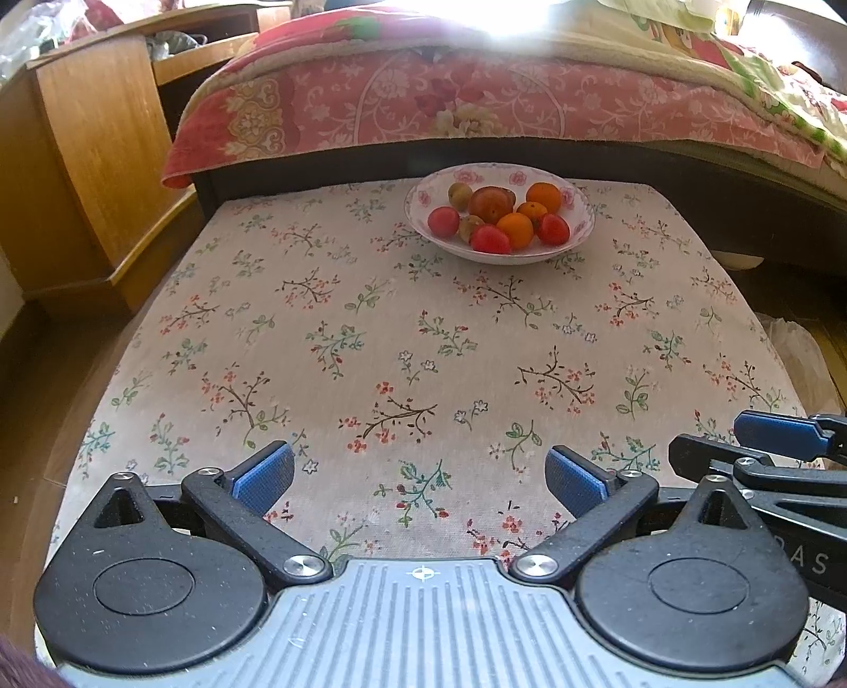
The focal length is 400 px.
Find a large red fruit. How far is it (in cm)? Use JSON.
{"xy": [489, 240], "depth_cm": 31.2}
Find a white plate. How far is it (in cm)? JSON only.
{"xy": [427, 194], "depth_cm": 38.1}
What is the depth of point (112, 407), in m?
0.25
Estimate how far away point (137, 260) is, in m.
0.70
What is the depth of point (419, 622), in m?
0.05
